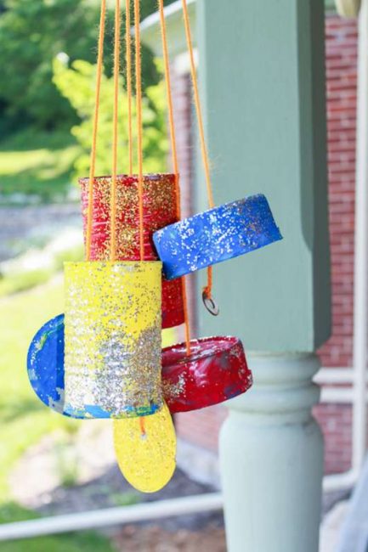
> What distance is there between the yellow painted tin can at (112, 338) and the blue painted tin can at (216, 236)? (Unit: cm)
roughly 10.4 cm
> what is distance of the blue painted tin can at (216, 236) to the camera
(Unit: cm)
roughly 99.3 cm
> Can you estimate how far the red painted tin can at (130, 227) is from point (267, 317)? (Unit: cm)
roughly 29.7 cm
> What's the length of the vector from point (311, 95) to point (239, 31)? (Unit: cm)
roughly 8.7 cm
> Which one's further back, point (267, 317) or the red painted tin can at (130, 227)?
point (267, 317)
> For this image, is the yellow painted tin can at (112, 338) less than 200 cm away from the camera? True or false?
true
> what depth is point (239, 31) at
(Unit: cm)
roughly 128.1 cm
